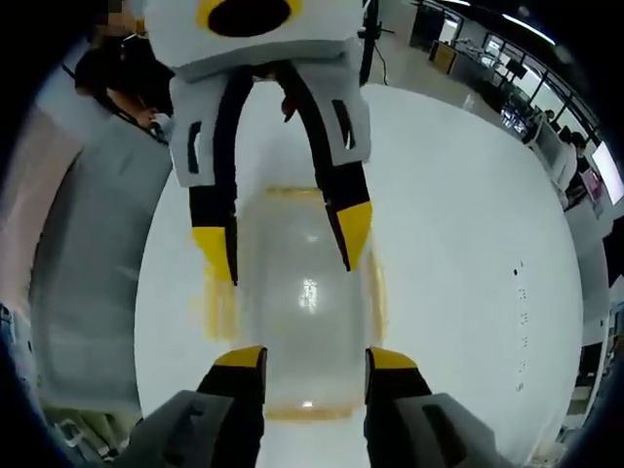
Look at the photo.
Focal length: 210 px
Question: Which is closer to the camera if you compare the spot at pixel (214, 99) and the spot at pixel (331, 255)?
Answer: the spot at pixel (214, 99)

Question: What's the distance between the spot at pixel (214, 99) and the side latch near (216, 310)? No need to be exact.
Answer: 20 cm

Question: closer one? the spot at pixel (439, 204) / the side latch near (216, 310)
Answer: the side latch near (216, 310)

Question: How far is the container near (304, 292) from me, looking through this camera? No need to be exact.
Answer: 21 cm

